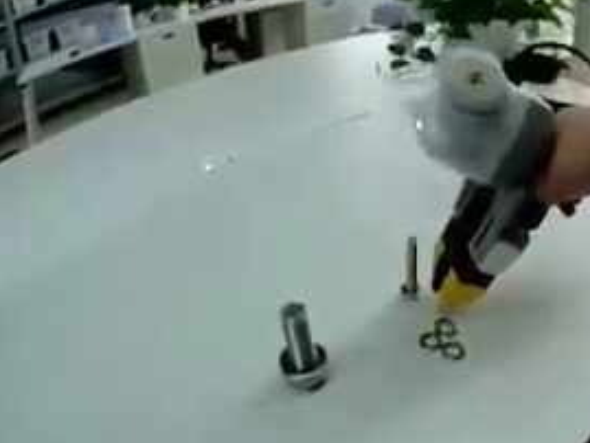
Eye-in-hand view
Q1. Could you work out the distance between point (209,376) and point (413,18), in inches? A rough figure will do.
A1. 37 in.

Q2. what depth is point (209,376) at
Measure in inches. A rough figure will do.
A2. 14 in.

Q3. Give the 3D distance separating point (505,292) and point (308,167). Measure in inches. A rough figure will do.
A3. 13 in.

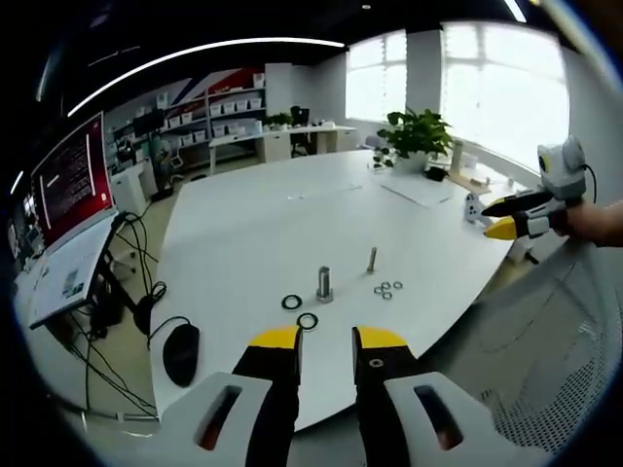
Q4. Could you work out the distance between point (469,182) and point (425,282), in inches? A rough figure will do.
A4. 37 in.

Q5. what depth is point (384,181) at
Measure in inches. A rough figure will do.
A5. 34 in.

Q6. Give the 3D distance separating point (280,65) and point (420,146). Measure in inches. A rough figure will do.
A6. 206 in.

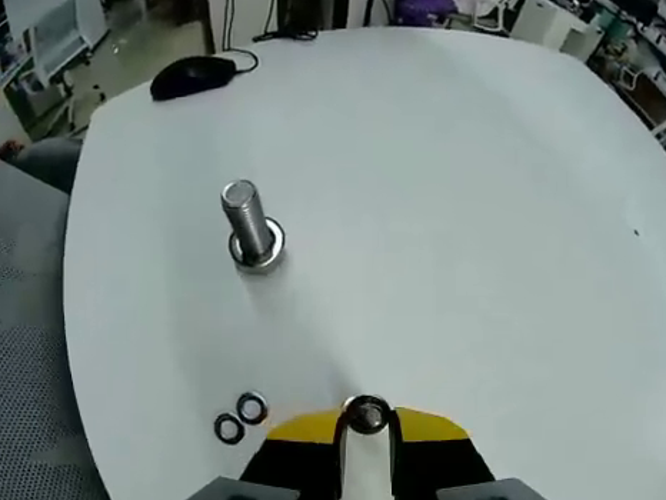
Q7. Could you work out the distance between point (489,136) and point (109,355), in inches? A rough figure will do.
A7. 16 in.

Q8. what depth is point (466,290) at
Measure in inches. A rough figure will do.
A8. 8 in.

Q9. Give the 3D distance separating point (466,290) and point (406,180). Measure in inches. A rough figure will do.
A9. 4 in.

